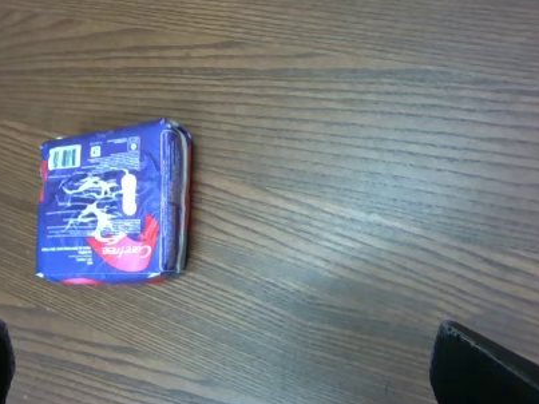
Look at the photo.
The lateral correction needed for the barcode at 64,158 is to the left.
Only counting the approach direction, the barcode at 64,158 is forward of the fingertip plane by 0.264 meters.
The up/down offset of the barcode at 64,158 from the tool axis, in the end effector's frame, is 0.058 meters down.
